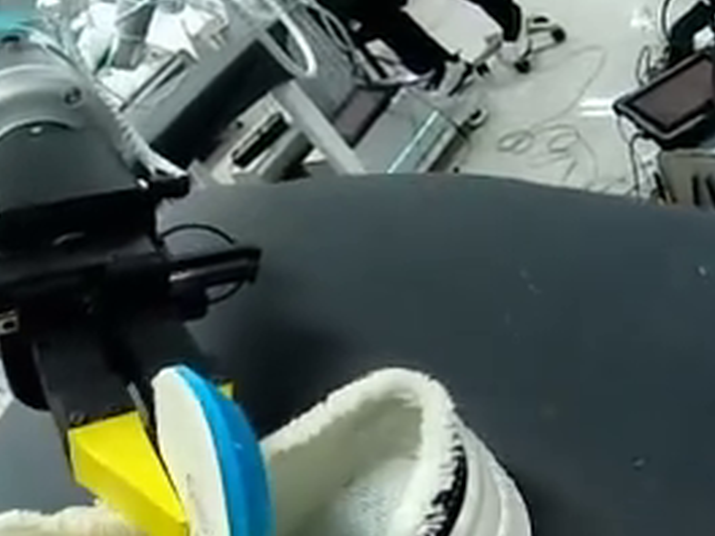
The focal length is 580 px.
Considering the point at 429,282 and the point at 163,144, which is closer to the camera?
the point at 429,282

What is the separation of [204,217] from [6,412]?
0.313 meters

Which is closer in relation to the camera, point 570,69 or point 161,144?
point 161,144

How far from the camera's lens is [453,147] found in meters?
1.917

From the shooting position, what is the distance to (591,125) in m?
1.605

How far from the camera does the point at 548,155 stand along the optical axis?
163.9 cm

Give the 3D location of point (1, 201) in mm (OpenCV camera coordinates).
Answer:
(-120, -27, 169)

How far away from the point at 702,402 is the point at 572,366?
0.047 metres

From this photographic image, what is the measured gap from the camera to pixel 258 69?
4.178 feet

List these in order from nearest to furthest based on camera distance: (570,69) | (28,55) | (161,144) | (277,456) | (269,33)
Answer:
(277,456)
(28,55)
(161,144)
(269,33)
(570,69)

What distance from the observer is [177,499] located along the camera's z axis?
0.415 feet

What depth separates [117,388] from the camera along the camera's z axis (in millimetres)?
149

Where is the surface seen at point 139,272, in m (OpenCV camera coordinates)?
(-0.073, 0.000, 0.183)

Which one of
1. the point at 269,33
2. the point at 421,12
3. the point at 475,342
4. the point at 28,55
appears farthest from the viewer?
the point at 421,12

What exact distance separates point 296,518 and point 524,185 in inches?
7.26

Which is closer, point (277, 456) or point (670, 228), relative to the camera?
point (277, 456)

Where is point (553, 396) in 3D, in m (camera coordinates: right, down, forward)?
(0.063, 0.038, 0.171)

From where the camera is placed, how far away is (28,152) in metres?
0.200

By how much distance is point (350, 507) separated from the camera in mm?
132

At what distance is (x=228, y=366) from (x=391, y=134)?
1570 mm

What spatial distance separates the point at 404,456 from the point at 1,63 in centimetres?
26.2

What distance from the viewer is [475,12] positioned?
258.7cm

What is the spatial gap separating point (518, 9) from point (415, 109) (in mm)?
679
